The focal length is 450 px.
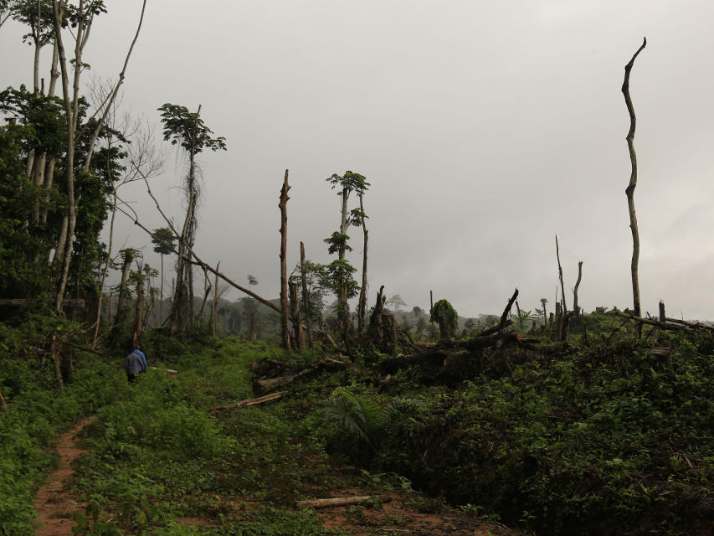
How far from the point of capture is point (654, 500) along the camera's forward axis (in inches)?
198

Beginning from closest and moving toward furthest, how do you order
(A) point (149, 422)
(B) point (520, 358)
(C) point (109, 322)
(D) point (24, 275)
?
(A) point (149, 422) → (B) point (520, 358) → (D) point (24, 275) → (C) point (109, 322)

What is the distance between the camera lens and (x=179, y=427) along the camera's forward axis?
8549mm

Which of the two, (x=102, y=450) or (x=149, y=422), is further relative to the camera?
(x=149, y=422)

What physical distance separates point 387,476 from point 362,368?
658 cm

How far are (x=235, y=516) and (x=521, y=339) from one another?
9.39 meters

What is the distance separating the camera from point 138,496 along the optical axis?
536 centimetres

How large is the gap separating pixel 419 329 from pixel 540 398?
3002 centimetres

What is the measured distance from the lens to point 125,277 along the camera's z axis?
30.9 meters

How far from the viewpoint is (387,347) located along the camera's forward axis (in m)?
15.8

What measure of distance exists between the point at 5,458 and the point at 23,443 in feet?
2.54

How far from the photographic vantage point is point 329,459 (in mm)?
8685

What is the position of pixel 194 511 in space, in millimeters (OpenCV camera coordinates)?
(-1959, 2942, 5516)

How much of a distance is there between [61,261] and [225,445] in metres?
14.6

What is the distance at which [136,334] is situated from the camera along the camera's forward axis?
23289 mm

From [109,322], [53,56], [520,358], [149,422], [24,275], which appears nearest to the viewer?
[149,422]

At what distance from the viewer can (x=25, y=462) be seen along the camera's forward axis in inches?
258

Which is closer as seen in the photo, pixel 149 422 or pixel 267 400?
pixel 149 422

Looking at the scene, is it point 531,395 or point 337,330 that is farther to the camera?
point 337,330

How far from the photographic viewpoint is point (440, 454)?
25.2 ft

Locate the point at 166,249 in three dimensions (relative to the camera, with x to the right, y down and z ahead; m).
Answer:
(-22.27, -2.09, 53.67)

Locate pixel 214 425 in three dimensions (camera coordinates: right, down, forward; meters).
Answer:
(-3.14, 3.47, 10.07)

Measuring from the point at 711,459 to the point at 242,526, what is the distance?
18.7 ft
